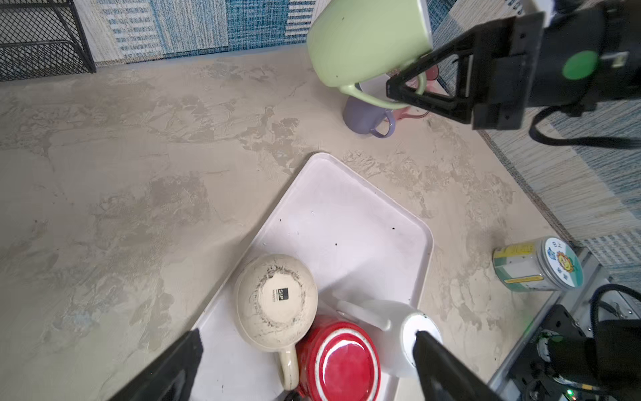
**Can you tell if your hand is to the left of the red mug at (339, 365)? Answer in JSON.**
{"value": true}

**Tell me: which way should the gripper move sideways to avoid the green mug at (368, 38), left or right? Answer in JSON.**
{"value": "left"}

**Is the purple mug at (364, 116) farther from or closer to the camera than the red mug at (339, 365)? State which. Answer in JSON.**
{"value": "farther"}

